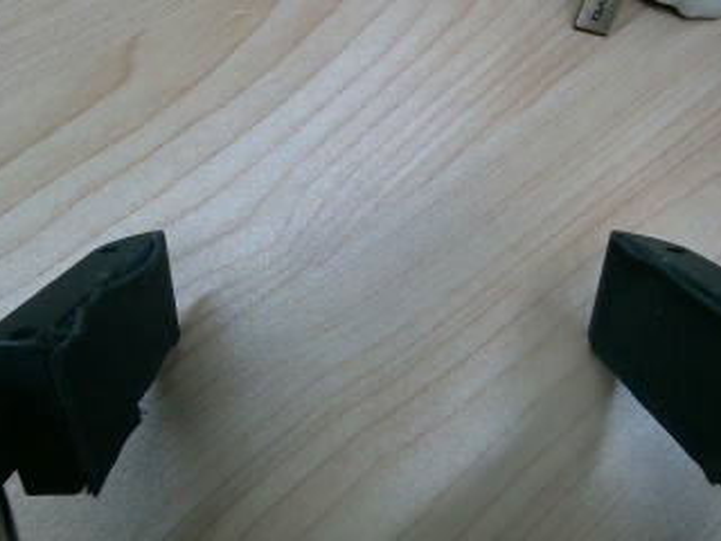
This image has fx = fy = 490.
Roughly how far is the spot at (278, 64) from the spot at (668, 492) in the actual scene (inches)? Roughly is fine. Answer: 5 inches
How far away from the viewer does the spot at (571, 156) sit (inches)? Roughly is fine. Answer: 5 inches
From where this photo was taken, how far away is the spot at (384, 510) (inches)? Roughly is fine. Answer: 3 inches
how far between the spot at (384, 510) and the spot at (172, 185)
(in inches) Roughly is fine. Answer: 3 inches
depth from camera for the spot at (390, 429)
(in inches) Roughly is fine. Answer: 4 inches
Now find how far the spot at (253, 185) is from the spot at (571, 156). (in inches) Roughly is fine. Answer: 3 inches
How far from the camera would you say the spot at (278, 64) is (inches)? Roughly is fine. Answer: 5 inches
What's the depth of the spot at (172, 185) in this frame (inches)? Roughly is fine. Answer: 4 inches
